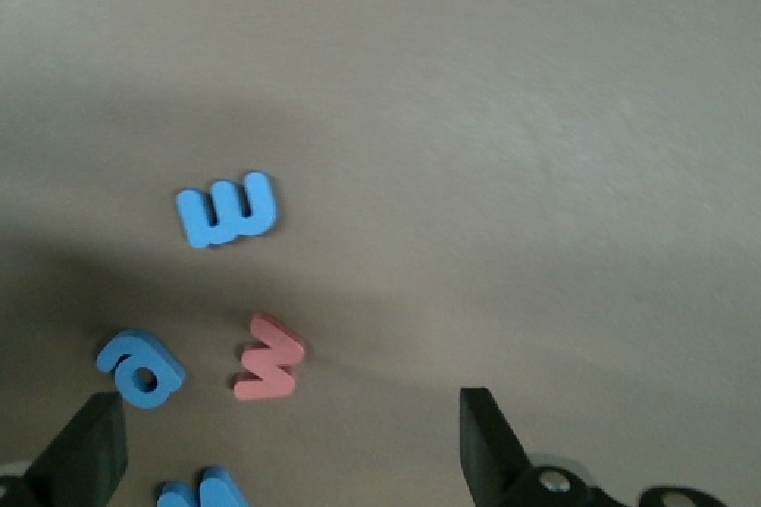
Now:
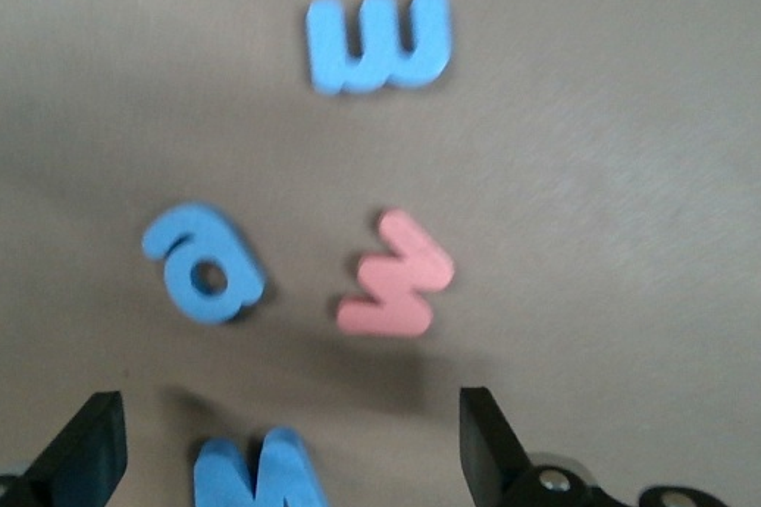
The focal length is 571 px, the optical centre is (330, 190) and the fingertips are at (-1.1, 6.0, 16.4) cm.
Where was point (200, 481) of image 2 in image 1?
out of view
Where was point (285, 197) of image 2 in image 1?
[186, 318]
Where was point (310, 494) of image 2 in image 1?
out of view
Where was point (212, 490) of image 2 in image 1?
out of view
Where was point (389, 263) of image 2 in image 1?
[262, 350]
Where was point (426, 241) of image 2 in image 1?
[284, 333]
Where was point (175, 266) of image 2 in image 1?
[121, 375]
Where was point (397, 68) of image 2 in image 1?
[243, 227]
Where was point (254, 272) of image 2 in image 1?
[174, 370]
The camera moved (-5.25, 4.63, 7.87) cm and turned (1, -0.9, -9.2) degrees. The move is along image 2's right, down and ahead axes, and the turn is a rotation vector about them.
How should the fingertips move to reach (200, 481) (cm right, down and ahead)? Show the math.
Match in image 1: out of view, so can't triangulate
Depth by eye ≈ 16.1 cm
Right of the camera = (x - centre x) * depth / focal length = (200 - 330) * 16.1 / 571 = -3.7 cm
Down from the camera = (y - centre y) * depth / focal length = (481 - 190) * 16.1 / 571 = 8.2 cm
From the fingertips = (right, down, depth) - fingertips = (-3.7, 8.2, 16.1) - (-1.1, 6.0, 16.4) = (-2.6, 2.2, -0.3) cm
Would the fingertips close on that exact spot? no
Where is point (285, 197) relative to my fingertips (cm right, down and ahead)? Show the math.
Match in image 1: (186, 318)
Lens distortion: small
Corrected for the turn = (186, 318) rotated by (-1, 0.9, 9.2) degrees = (176, 304)
Parallax in x = 176 - 285 = -109 px
Pixels from centre = 176 - 330 = -154 px
Depth = (focal length * move right - pixels from centre * move ahead) / parallax = (571 * (-5.25) - (-154) * 7.87) / (-109) = (-2997.75 - (-1211.98)) / (-109) = -1785.77 / (-109) = 16.4 cm
Right of the camera = (x - centre x) * depth / focal length = (285 - 330) * 16.4 / 571 = -1.3 cm
Down from the camera = (y - centre y) * depth / focal length = (197 - 190) * 16.4 / 571 = 0.2 cm
From the fingertips = (right, down, depth) - fingertips = (-1.3, 0.2, 16.4) - (-1.1, 6.0, 16.4) = (-0.2, -5.8, 0.0) cm
Would the fingertips close on that exact spot? no
